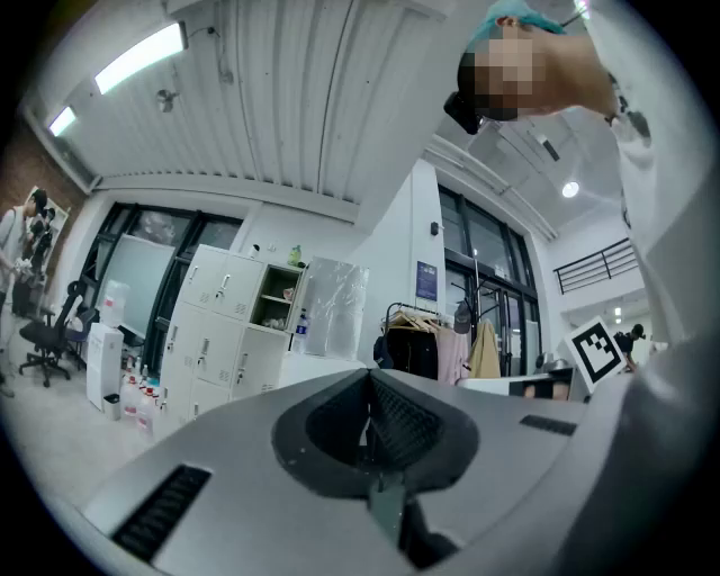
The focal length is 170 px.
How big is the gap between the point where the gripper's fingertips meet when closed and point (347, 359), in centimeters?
102.5

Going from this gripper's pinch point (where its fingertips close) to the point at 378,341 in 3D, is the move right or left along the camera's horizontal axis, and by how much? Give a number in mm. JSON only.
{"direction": "right", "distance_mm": 121}

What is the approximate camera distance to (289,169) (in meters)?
1.470

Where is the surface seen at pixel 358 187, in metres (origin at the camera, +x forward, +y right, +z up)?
(1.627, -0.041, 1.046)

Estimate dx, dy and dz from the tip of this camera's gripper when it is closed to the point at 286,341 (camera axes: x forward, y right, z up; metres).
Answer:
(0.881, -0.486, -0.291)

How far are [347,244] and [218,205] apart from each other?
5.553 ft

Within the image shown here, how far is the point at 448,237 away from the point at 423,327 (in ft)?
6.982

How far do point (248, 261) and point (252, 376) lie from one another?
75.5 centimetres

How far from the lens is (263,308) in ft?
3.918

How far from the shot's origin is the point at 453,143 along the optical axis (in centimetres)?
257.1

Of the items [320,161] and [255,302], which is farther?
[320,161]

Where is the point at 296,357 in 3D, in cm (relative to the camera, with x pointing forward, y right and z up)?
(88.9, -37.3, -39.9)

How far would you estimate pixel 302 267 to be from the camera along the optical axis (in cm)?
114.9

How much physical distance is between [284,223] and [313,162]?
692mm

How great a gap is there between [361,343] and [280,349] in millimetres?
746

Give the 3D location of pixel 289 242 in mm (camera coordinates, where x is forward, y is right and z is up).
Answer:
(1617, -736, 454)

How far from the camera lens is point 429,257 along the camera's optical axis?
2031 millimetres

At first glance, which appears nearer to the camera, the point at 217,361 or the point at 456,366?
the point at 217,361

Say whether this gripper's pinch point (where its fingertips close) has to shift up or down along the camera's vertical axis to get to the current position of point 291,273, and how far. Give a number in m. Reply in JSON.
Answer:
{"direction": "up", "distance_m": 0.148}

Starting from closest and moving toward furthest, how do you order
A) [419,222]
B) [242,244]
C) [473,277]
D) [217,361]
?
[217,361] → [242,244] → [419,222] → [473,277]

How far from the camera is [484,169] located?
8.654ft

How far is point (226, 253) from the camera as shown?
40.31 inches

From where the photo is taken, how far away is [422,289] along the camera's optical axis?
185.7 cm

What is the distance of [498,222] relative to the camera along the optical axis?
3.506 metres

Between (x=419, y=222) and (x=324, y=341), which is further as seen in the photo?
(x=419, y=222)

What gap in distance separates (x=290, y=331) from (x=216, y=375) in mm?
623

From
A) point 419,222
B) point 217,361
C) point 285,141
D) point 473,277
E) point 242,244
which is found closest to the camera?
point 217,361
